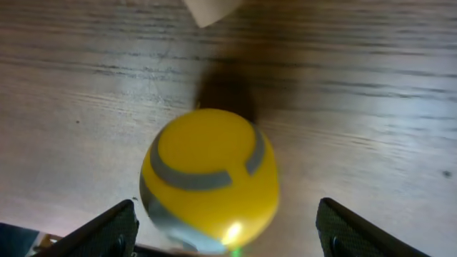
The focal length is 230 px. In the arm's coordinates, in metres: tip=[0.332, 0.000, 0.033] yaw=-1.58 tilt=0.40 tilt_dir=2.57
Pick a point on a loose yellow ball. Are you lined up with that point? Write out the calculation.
Loose yellow ball: at (211, 175)
Where the gripper would land: (244, 140)
Gap right in the image ≈ -0.005 m
Gap up in the image ≈ 0.028 m, after correcting for the viewing angle (in raw pixels, the point is below the landing spot)
Image right, in the arm's axes = (cos(yaw), sin(yaw)) = (cos(-1.58), sin(-1.58)) = (-0.009, -1.000)
Image up, in the arm's axes = (-sin(yaw), cos(yaw)) = (1.000, -0.009)
Move = gap right × image right + gap up × image up = -0.005 × (-0.009, -1.000) + 0.028 × (1.000, -0.009) = (0.028, 0.005) m
Target = tip + move = (0.332, 0.000) + (0.028, 0.005) = (0.360, 0.005) m
Distance to move = √(0.028² + 0.005²) = 0.028 m
Lined up (within 0.02 m)? 0.028 ≥ 0.02, so no
